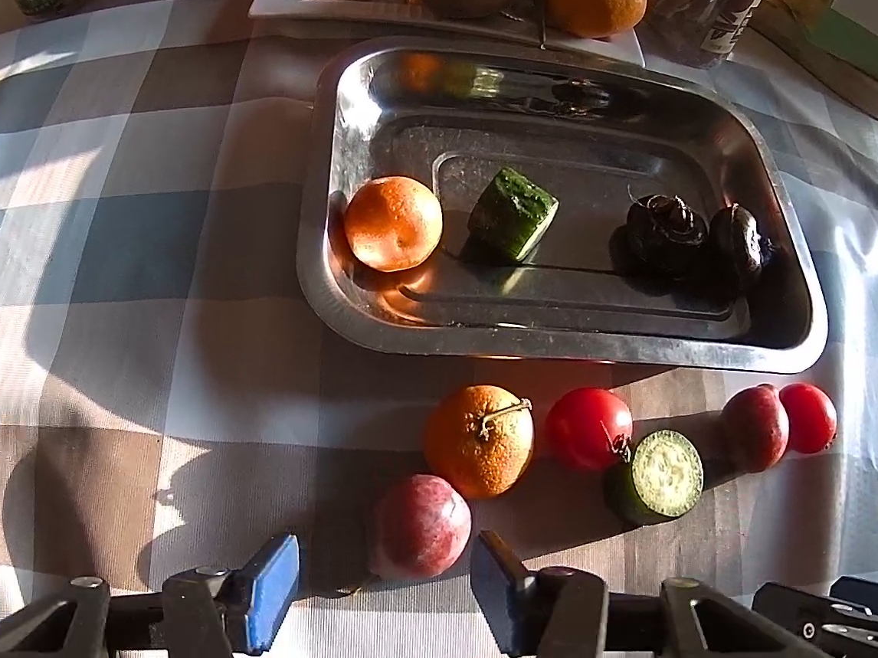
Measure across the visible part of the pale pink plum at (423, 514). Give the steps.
Real span: about 3.7 cm
Edges: (415, 580), (429, 474)
Span in the image = sqrt((429 - 415)^2 + (580 - 474)^2) = 107 px
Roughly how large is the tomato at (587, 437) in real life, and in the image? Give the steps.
Real span: about 3.2 cm
Edges: (583, 470), (594, 388)
Span in the image = sqrt((594 - 583)^2 + (470 - 388)^2) = 83 px
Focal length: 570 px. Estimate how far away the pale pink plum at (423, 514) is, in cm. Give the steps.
Depth = focal length * real span / span in the image = 570 * 3.7 / 107 = 19.7 cm
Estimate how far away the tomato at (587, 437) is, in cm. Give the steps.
Depth = focal length * real span / span in the image = 570 * 3.2 / 83 = 22.0 cm
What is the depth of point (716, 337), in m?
0.249
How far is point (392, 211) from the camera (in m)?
0.216
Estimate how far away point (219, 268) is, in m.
0.248
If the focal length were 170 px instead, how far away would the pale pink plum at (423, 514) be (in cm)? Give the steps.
Depth = focal length * real span / span in the image = 170 * 3.7 / 107 = 5.9 cm
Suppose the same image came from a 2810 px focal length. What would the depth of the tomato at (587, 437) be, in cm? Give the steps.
Depth = focal length * real span / span in the image = 2810 * 3.2 / 83 = 108.3 cm
